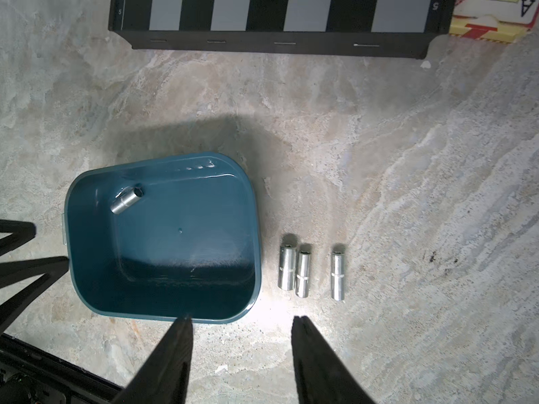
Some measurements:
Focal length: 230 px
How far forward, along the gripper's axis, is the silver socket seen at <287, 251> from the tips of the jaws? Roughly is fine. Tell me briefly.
14cm from the fingertips.
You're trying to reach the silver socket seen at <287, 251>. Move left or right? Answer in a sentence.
It's right for the silver socket seen at <287, 251>.
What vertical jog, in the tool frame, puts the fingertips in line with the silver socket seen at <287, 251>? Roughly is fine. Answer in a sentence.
Move 7cm down.
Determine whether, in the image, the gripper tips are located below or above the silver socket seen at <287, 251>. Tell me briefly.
In the image, the gripper tips are below the silver socket seen at <287, 251>.
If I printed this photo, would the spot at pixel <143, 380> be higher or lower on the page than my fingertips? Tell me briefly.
In the photo, the spot at pixel <143, 380> appears lower than the fingertips.
